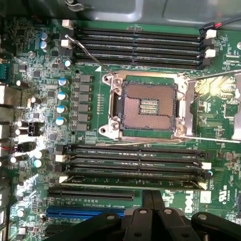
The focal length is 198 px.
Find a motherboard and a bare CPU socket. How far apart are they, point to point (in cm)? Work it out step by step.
Motherboard: at (227, 191), depth ~ 21.6 cm
Bare CPU socket: at (147, 108), depth ~ 21.6 cm
Difference in the image plane ~ 12.7 cm
Depth difference = 21.6 - 21.6 = 0.0 cm
Distance = sqrt(difference in the image plane**2 + depth difference**2) = sqrt(12.7**2 + 0.0**2) = 12.7 cm
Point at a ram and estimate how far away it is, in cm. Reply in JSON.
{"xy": [131, 180], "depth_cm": 20.1}
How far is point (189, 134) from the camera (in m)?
0.20
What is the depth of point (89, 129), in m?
0.21
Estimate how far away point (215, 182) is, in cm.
21.6
